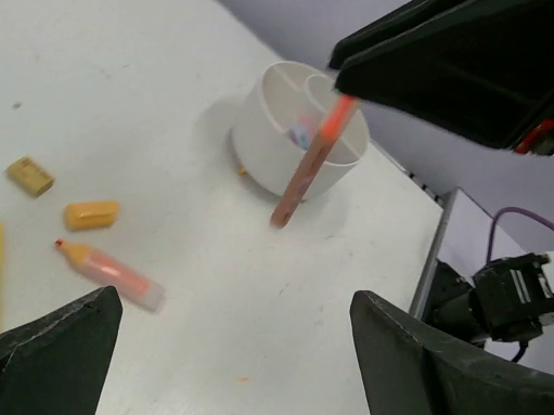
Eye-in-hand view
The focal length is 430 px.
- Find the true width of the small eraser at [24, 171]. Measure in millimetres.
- 25 mm
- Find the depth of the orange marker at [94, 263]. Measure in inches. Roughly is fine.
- 15 in
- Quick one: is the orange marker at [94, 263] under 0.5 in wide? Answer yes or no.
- no
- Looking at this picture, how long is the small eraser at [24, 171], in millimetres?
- 36 mm
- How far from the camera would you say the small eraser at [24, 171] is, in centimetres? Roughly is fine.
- 37 cm
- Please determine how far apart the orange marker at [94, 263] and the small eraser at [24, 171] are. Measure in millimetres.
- 104 mm
